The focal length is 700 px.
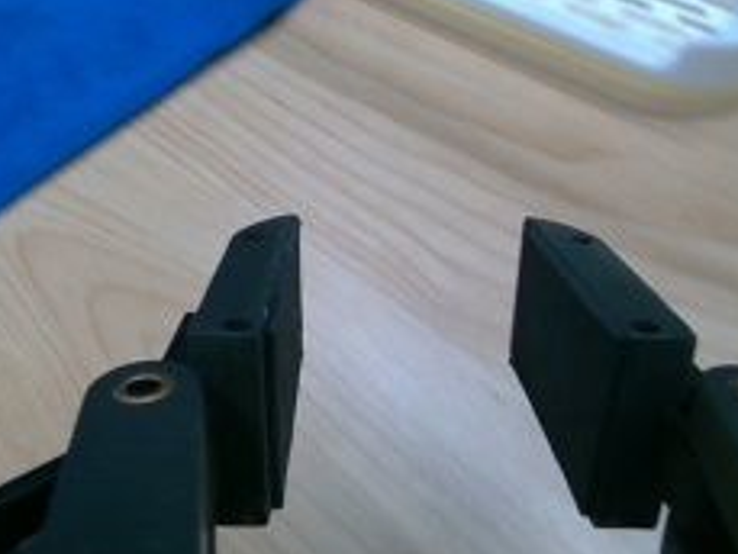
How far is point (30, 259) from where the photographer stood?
0.580 ft

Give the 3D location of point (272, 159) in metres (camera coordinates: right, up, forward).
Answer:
(-0.028, 0.034, 0.201)

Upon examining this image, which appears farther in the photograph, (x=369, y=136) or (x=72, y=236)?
(x=369, y=136)

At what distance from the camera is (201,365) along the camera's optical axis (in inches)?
2.93

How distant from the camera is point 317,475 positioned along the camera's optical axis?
14.4cm

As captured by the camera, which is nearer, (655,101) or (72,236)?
(72,236)

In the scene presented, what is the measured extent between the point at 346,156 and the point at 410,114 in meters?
0.027

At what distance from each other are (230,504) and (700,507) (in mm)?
49

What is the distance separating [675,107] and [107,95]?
0.573ft

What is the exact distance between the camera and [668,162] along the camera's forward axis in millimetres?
204

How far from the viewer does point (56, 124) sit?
0.204m

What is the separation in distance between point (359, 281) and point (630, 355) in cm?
10.5

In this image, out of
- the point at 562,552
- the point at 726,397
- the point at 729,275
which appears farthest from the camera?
the point at 729,275

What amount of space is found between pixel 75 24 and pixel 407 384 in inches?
6.88

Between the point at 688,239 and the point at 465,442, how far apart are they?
0.282ft

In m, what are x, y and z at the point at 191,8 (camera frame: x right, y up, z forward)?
(-0.063, 0.095, 0.242)

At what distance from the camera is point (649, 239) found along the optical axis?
18.6cm

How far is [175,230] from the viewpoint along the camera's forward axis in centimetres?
18.4

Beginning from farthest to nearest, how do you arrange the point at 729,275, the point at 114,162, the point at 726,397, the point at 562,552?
the point at 114,162
the point at 729,275
the point at 562,552
the point at 726,397

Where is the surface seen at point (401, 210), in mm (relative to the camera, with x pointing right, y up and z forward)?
(9, 18, 190)

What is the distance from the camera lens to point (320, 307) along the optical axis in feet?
0.557

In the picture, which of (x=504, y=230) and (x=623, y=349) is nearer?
(x=623, y=349)

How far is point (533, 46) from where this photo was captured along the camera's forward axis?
0.745 ft
